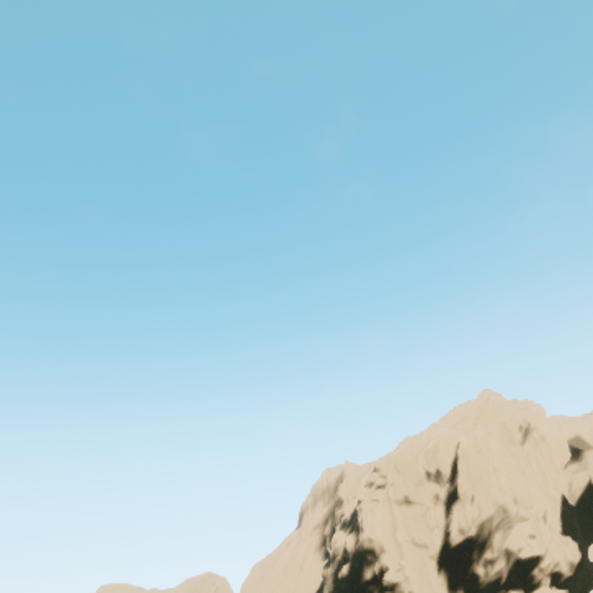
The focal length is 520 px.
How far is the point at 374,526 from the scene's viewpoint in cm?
4867

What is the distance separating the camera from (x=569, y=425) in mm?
75597

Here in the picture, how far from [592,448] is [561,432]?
8508 mm

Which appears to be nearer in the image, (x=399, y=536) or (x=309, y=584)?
(x=399, y=536)

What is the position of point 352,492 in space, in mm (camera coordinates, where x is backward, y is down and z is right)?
(-61600, 24668, 6718)

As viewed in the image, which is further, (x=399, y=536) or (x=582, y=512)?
(x=582, y=512)

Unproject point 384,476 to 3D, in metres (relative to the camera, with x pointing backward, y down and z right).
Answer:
(-52.16, 19.03, 8.96)

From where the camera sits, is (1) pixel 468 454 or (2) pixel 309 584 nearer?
(1) pixel 468 454

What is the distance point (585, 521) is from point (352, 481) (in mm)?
25814

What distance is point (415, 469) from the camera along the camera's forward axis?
167 feet

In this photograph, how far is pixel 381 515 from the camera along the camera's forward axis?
49.4 meters

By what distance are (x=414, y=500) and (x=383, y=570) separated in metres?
7.44

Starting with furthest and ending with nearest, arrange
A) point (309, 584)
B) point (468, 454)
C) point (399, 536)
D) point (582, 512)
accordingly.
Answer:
point (309, 584), point (582, 512), point (468, 454), point (399, 536)

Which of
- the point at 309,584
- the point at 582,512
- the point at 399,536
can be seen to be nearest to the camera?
the point at 399,536

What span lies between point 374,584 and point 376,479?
10.2m

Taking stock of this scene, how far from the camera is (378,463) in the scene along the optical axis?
53736 millimetres

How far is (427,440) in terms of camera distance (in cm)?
5429

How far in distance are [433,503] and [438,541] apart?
12.1 feet

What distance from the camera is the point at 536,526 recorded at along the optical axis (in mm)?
52166

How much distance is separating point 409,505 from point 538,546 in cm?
1427

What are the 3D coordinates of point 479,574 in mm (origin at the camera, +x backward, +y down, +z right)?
(-49974, 28302, 18267)

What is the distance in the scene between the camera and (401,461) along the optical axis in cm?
5173

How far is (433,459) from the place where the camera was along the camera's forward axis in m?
51.6
